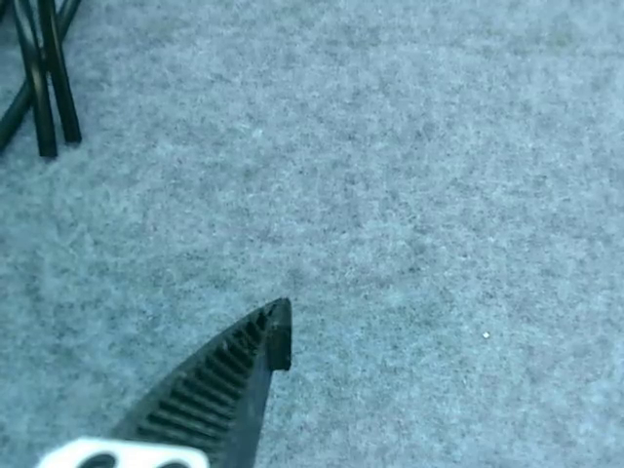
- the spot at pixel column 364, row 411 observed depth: 14 cm
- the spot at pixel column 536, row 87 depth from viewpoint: 18 cm
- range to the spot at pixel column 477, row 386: 15 cm
